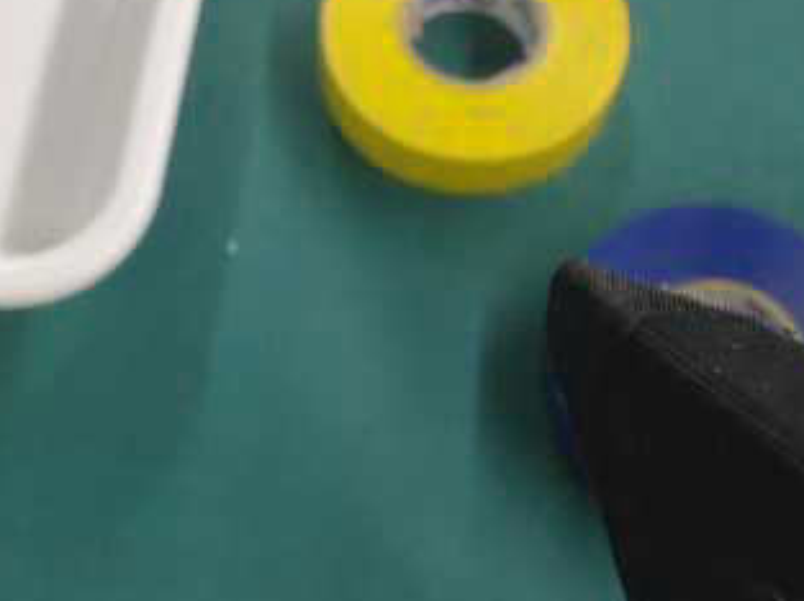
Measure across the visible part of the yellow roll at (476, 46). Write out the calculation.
True span ≈ 7.3 cm
Endpoints: (322, 46), (628, 46)
Span in the image = 628 - 322 = 306 px
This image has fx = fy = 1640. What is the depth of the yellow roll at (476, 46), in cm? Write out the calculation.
Depth = focal length · true span / span in the image = 1640 · 7.3 / 306 = 39.1 cm
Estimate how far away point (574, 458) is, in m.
0.362
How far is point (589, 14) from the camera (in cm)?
39.5
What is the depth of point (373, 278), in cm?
38.5
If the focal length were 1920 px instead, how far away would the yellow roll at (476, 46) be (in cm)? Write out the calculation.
Depth = focal length · true span / span in the image = 1920 · 7.3 / 306 = 45.8 cm
